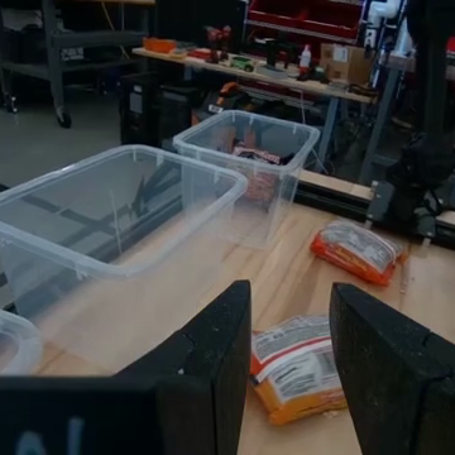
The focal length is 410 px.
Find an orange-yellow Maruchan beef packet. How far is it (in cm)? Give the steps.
Position in the image: (295, 373)
Opposite edges: (284, 323), (303, 416)
Apparent size = √((303 − 284)² + (416 − 323)²) = 95 px
True size ≈ 9.7 cm
Distance = focal length × true size ÷ apparent size = 410 × 9.7 ÷ 95 = 41.9 cm
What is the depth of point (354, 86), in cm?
292.9
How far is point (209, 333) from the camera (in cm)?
7.4
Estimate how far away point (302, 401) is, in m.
0.375
